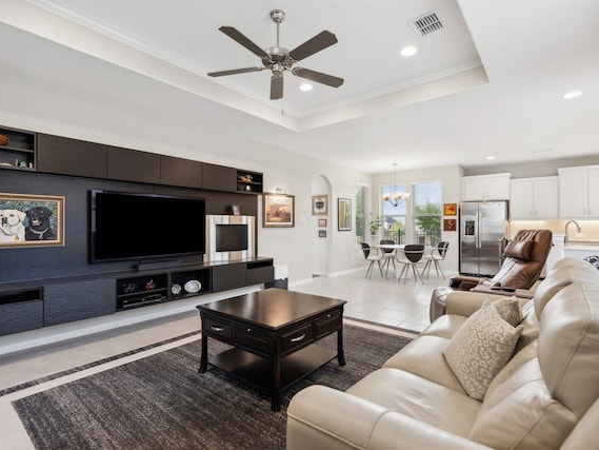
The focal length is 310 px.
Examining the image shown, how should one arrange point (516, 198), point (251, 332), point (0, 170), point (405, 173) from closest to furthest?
1. point (251, 332)
2. point (0, 170)
3. point (516, 198)
4. point (405, 173)

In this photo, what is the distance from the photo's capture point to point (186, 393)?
7.47ft

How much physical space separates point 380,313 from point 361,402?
3435 millimetres

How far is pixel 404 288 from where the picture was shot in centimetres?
593

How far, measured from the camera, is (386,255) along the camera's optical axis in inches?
287

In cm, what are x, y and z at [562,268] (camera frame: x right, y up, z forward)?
(146, -24, 171)

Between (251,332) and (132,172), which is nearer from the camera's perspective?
(251,332)

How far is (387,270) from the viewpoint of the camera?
7.81m

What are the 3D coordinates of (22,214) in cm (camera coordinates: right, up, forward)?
(-270, 10, 308)

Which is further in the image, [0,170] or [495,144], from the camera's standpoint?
[495,144]

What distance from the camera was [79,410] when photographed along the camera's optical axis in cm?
209

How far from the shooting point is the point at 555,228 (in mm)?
7072

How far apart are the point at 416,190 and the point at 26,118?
8.03 metres

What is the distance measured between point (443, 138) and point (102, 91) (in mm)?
5072

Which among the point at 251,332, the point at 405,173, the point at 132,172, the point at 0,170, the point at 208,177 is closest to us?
the point at 251,332

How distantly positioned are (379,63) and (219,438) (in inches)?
141

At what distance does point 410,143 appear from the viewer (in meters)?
5.74

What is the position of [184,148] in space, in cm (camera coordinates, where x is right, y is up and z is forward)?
(-163, 109, 446)

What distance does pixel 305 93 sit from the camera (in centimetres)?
406

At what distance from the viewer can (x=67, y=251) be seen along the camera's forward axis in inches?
132

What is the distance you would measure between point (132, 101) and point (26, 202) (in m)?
1.61

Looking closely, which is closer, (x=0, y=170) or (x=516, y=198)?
(x=0, y=170)

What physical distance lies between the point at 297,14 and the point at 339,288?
460 cm
